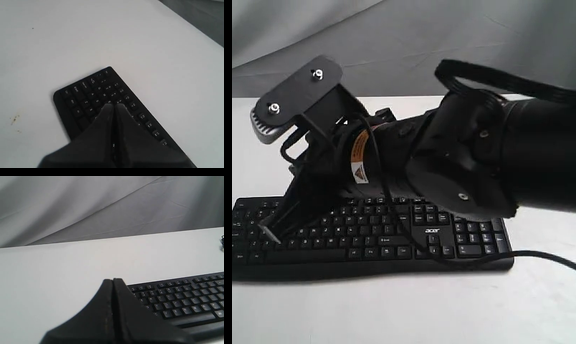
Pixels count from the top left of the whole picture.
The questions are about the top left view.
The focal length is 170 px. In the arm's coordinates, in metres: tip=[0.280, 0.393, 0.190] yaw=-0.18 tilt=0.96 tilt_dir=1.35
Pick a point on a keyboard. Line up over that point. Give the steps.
Keyboard: at (91, 94)
Where the gripper would land: (102, 166)
Error right in the picture ≈ -0.026 m
Error up in the picture ≈ 0.123 m
Picture right, in the arm's axes = (cos(yaw), sin(yaw)) = (cos(-0.18), sin(-0.18)) = (0.984, -0.179)
Picture up, in the arm's axes = (-sin(yaw), cos(yaw)) = (0.179, 0.984)
Move = error right * picture right + error up * picture up = -0.026 * (0.984, -0.179) + 0.123 * (0.179, 0.984) = (-0.004, 0.126) m
Goal = tip + move = (0.280, 0.393) + (-0.004, 0.126) = (0.276, 0.519) m
Distance to move = sqrt((-0.004)^2 + 0.126^2) = 0.126 m
Already lined up (within 0.02 m)? 0.126 >= 0.02, so no
